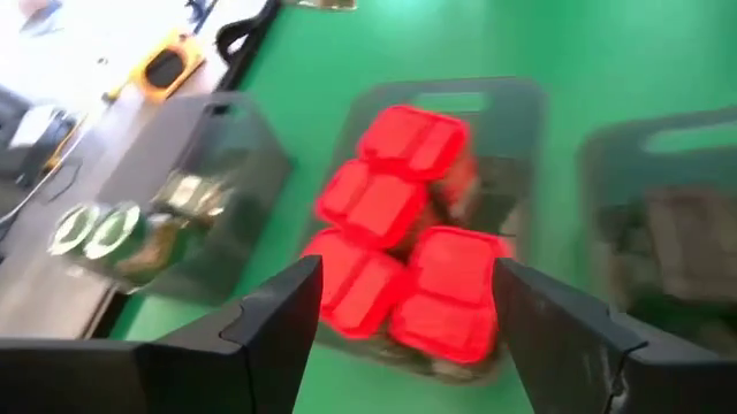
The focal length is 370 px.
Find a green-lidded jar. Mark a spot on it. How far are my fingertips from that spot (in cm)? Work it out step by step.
Where the fingertips would meet: at (406, 276), depth ~ 11.0 cm
Green-lidded jar: at (75, 224), depth ~ 29.4 cm
Forward = object depth - fingertip depth = 29.4 - 11.0 = 18.4 cm
Right of the fingertips ~ -24.7 cm
Down from the fingertips ~ -0.8 cm
Total distance = sqrt(forward**2 + right**2 + down**2) = sqrt(18.4**2 + (-24.7)**2 + (-0.8)**2) = 30.8 cm
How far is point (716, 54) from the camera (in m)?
0.288
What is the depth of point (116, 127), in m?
2.620
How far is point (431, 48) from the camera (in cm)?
41.2
